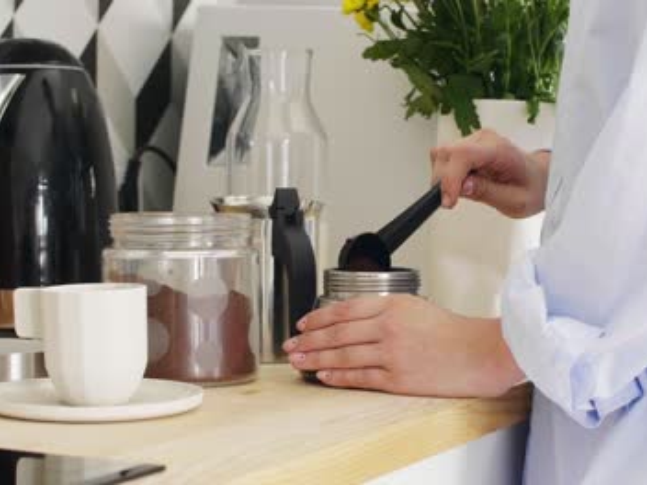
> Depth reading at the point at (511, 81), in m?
2.09 m
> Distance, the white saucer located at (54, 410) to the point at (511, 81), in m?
0.71 m
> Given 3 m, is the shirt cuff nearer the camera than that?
Yes
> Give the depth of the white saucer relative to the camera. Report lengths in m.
1.51 m
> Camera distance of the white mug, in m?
1.53 m
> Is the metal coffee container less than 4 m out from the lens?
Yes
